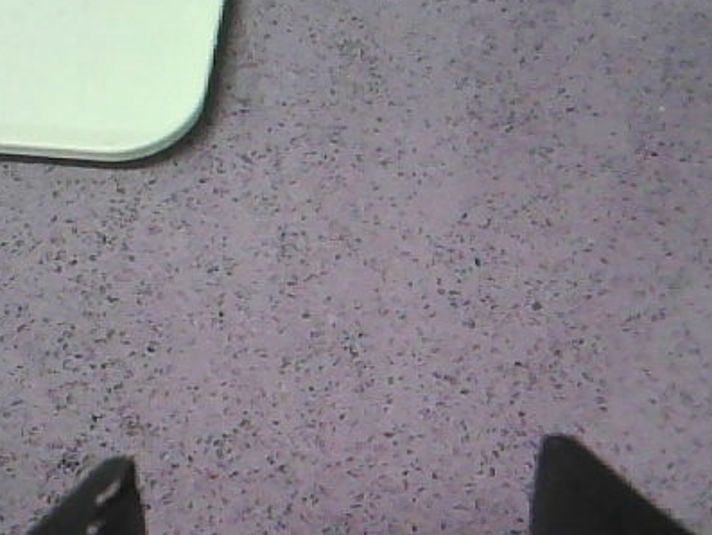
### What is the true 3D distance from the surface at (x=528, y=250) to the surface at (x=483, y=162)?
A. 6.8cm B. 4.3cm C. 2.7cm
B.

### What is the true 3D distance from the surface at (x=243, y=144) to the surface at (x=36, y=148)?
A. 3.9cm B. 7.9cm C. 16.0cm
B.

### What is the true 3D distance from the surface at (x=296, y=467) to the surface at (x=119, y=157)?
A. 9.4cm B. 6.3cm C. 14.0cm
C.

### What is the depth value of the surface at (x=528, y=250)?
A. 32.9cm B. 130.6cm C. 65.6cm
A.

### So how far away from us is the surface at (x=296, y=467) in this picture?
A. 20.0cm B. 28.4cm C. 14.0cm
B.

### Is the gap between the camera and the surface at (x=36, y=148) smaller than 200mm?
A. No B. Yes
A.

